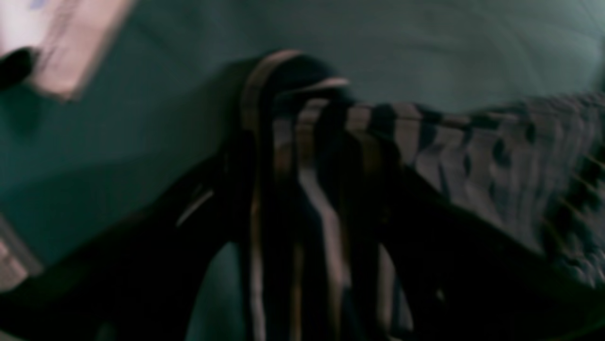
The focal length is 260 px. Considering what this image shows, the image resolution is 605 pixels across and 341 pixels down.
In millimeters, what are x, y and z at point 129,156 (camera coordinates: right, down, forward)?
(-84, -8, 121)

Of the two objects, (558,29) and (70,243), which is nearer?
(70,243)

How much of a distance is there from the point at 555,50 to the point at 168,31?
0.932 ft

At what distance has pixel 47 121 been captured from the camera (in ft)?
0.359

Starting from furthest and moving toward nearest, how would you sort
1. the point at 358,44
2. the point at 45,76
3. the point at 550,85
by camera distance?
the point at 550,85
the point at 358,44
the point at 45,76

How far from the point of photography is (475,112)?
0.173 m

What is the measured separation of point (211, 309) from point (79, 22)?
141 millimetres

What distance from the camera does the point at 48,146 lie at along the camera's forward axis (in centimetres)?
11.1

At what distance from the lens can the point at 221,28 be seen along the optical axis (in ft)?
0.414

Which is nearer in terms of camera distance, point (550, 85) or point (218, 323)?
point (218, 323)

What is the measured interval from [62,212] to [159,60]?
8.2cm

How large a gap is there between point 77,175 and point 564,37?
1.147 feet

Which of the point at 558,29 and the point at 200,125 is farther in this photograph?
the point at 558,29

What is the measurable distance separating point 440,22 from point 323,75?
0.097 m

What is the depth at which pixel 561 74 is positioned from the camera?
8.09 inches

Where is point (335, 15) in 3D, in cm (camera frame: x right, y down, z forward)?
(1.5, -8.8, 14.3)

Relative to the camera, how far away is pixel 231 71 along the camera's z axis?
13.0cm

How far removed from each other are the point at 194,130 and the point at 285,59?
5.9 centimetres

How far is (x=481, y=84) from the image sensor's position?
0.174 metres

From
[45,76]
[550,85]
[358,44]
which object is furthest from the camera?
[550,85]

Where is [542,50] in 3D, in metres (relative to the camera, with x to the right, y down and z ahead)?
(0.187, -0.098, 0.201)

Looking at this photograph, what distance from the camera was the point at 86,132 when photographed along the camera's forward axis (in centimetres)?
11.5

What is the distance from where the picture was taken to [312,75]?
13.5 centimetres
